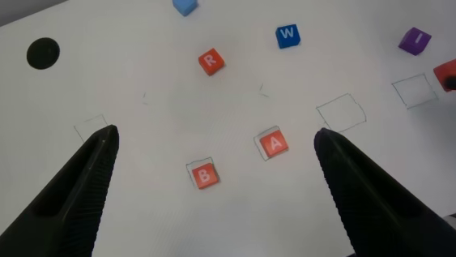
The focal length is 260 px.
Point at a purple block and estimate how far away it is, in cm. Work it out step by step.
Location: (415, 40)
Endpoints: (404, 36), (425, 47)
Size in the image = √((425 − 404)² + (47 − 36)²) = 24 px
Actual size ≈ 3.4 cm
Depth = focal length × actual size / size in the image = 260 × 3.4 / 24 = 36.8 cm
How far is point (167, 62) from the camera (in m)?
0.43
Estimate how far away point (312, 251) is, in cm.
36.3
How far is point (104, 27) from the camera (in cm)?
44.6
